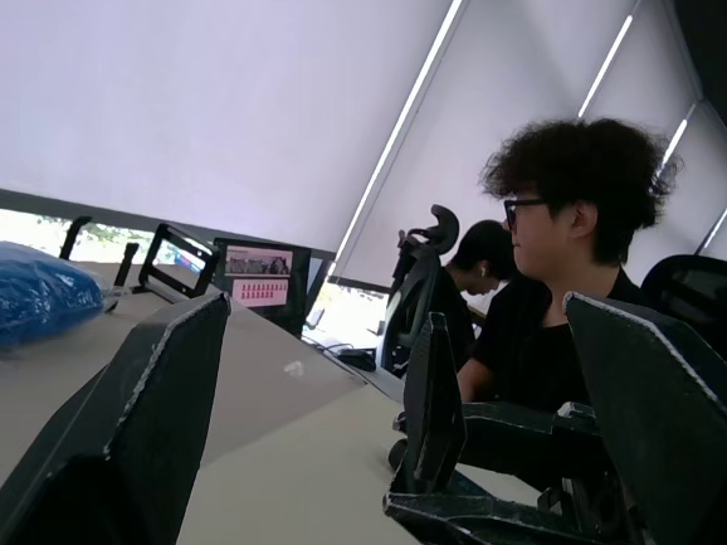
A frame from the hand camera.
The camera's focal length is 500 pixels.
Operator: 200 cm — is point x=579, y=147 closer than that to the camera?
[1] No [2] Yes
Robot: 2
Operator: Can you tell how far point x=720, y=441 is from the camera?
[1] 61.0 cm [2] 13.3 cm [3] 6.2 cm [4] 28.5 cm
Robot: 3
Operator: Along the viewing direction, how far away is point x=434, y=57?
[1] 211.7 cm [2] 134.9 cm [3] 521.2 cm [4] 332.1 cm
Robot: 2
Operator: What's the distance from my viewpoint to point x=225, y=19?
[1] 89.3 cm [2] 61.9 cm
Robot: 1
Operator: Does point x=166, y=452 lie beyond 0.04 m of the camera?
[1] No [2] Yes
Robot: 2
